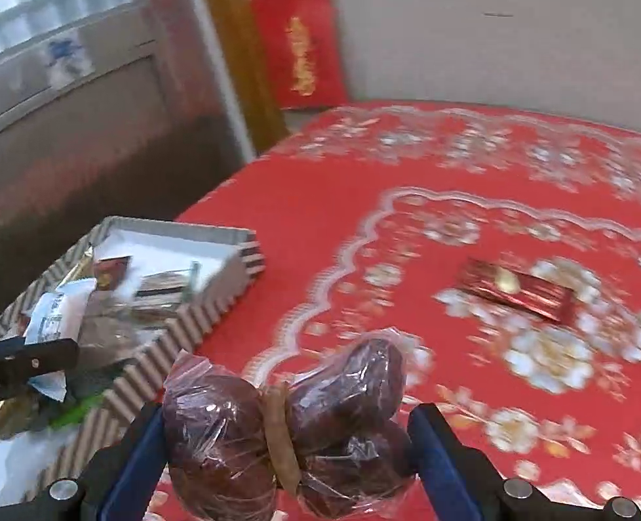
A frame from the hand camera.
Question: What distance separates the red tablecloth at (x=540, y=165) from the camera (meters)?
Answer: about 0.412 meters

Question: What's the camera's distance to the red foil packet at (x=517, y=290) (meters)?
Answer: about 0.259 meters

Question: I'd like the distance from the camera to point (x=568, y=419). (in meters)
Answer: about 0.185 meters

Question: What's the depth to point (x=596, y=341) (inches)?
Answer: about 8.7 inches

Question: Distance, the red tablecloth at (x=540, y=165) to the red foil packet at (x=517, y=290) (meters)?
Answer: about 0.235 meters

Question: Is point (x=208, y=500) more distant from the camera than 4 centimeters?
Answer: yes

